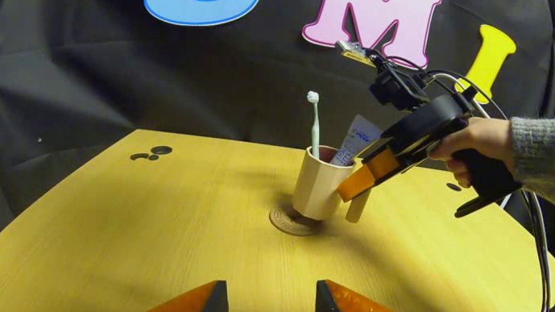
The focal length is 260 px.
Tell me: the white toothpaste tube at column 357, row 139 or the round brown coaster at column 288, row 221, which is nearer the camera?
the white toothpaste tube
What's the depth of the yellow wooden table at column 123, row 237 in this frame? No need to be exact.
301 mm
Which of the point at column 242, row 143 or the beige cup at column 319, row 184 is the shorter distance from the camera?
the beige cup at column 319, row 184
Estimate depth: the point at column 221, row 254. No need to be exact.
315 mm
The point at column 180, row 227 is how far from the camera? No need to be exact.
350 mm
distance from camera to the point at column 96, row 223? No need to be exact.
310 mm
What's the distance to the point at column 132, row 198 from the camera position? No need to be exact.
391 mm
